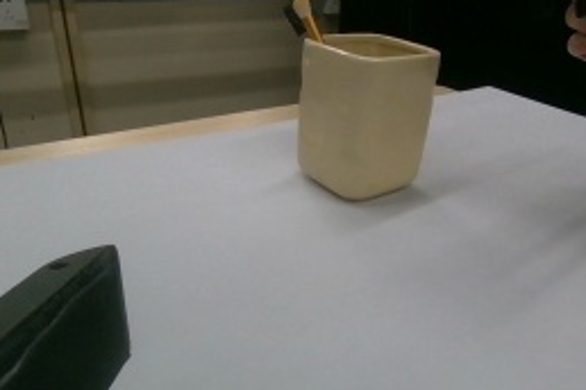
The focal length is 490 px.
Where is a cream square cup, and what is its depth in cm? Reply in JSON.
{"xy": [369, 73], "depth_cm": 32.8}
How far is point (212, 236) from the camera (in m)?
0.329
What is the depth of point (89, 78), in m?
1.435
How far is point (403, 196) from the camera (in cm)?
40.0
